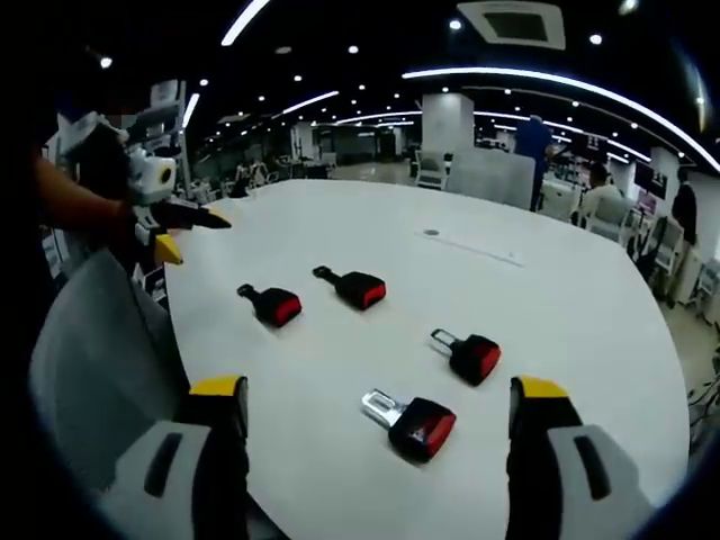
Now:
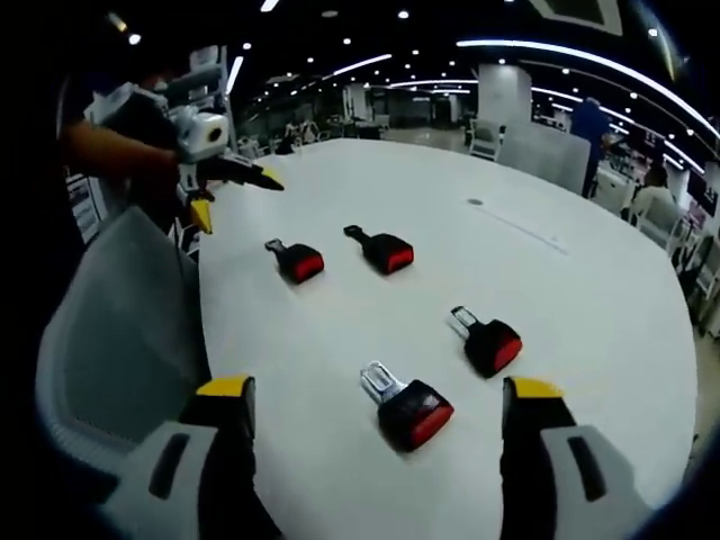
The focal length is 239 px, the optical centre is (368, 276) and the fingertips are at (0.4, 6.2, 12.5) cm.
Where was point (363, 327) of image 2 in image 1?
[352, 360]
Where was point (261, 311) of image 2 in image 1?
[246, 356]
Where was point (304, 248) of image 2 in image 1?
[279, 291]
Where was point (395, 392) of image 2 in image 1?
[400, 411]
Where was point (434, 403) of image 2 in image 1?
[439, 415]
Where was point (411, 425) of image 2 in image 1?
[423, 438]
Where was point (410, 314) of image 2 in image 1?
[392, 342]
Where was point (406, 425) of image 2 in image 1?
[418, 439]
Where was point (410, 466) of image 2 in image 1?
[426, 476]
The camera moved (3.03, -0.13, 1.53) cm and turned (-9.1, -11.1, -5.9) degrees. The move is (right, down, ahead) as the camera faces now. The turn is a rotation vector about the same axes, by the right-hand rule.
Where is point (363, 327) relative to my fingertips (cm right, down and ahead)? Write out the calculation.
Same point in image 1: (352, 360)
Lens distortion: too large to triangulate
Depth ≈ 25.9 cm
Right of the camera ≈ -0.5 cm
Down from the camera ≈ 5.7 cm
Offset = (right, down, depth) - fingertips = (-0.5, 5.7, 25.9) - (0.4, 6.2, 12.5) = (-0.9, -0.5, 13.4) cm
Between the fingers? no
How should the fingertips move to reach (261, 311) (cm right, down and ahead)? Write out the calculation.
Same point in image 1: (246, 356)
Lens distortion: too large to triangulate
Depth ≈ 28.5 cm
Right of the camera ≈ -13.9 cm
Down from the camera ≈ 4.5 cm
Offset = (right, down, depth) - fingertips = (-13.9, 4.5, 28.5) - (0.4, 6.2, 12.5) = (-14.3, -1.7, 16.0) cm
Between the fingers? no
